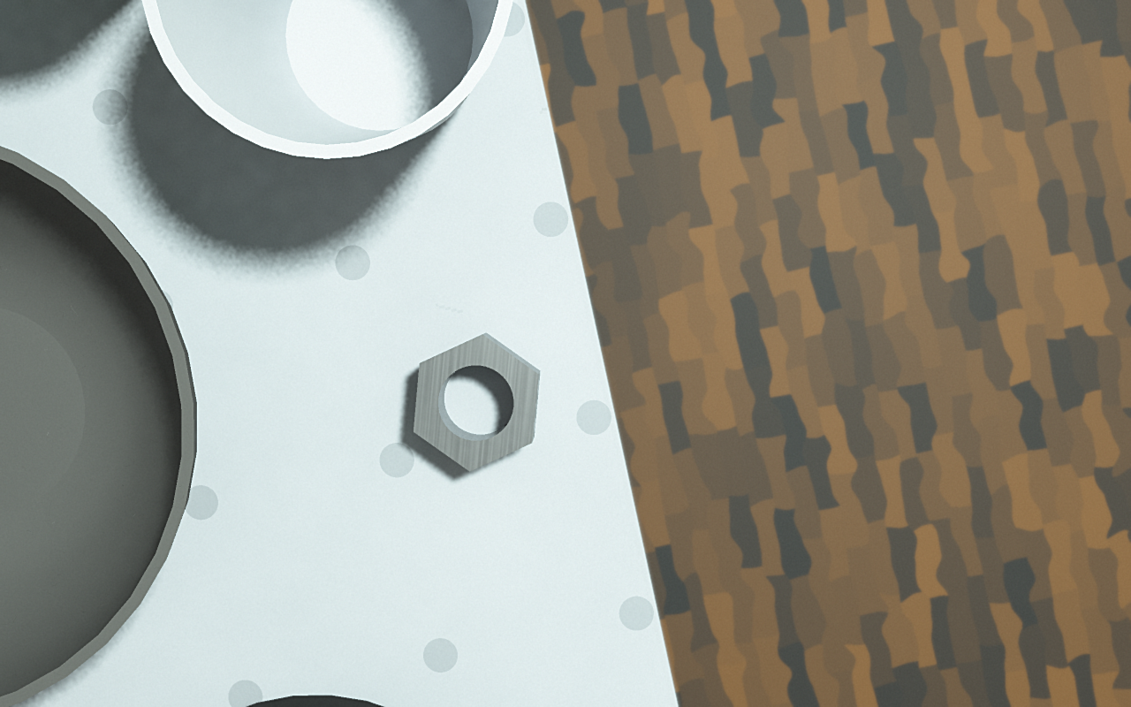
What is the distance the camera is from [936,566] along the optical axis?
1.169 m

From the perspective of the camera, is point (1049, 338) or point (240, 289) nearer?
point (240, 289)

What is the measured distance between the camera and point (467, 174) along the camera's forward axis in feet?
1.284

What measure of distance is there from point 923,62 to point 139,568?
0.935m

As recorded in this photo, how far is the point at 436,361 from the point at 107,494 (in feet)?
0.325

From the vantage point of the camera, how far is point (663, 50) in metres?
1.153

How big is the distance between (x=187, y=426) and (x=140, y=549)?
0.153 ft

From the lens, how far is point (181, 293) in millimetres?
394

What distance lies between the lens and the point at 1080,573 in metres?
1.168

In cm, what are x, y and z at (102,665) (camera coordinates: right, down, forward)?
(-13.1, 8.8, 39.8)

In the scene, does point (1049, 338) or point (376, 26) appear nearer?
point (376, 26)

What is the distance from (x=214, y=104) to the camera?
308 millimetres

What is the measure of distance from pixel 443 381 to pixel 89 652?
0.364ft

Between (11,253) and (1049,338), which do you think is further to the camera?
(1049,338)

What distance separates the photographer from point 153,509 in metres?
0.370

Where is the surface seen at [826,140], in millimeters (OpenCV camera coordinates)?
(214, -175, 1155)

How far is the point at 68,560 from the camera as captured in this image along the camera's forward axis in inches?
15.13

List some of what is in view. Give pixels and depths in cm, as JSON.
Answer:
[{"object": "nut", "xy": [454, 437], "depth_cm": 37.8}]
